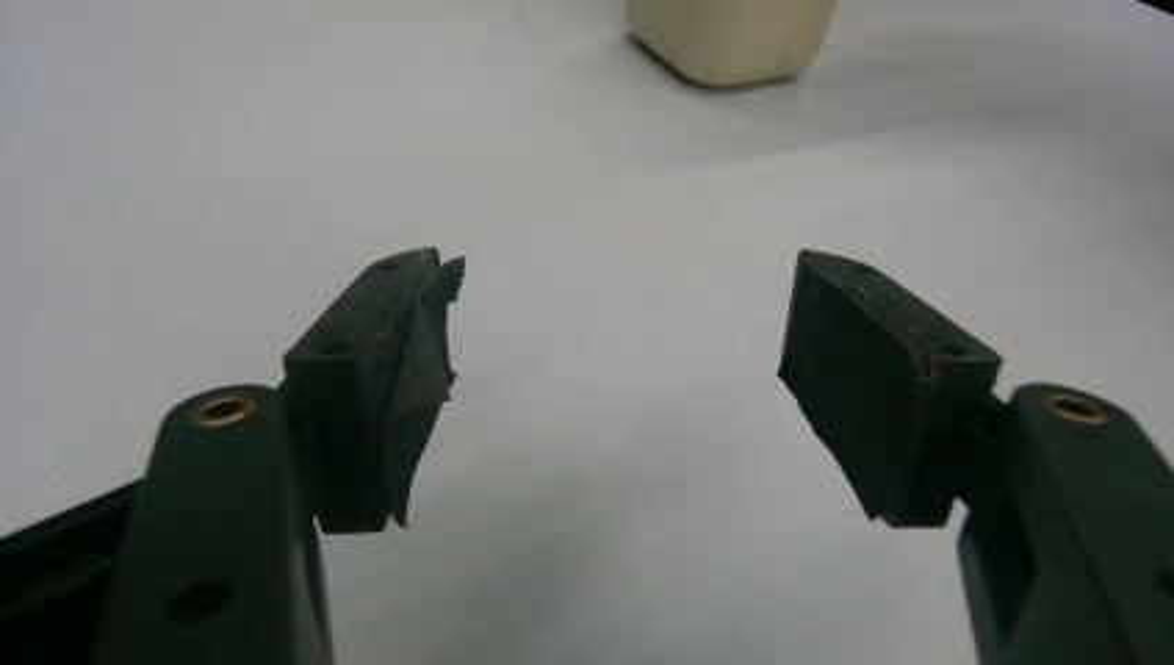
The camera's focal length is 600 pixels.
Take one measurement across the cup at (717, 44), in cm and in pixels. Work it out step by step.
True span ≈ 8.4 cm
Edge pixels: (646, 44), (820, 44)
Span in pixels = 820 − 646 = 174 px
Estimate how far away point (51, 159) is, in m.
0.195
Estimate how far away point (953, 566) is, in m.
0.142
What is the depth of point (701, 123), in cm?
26.6
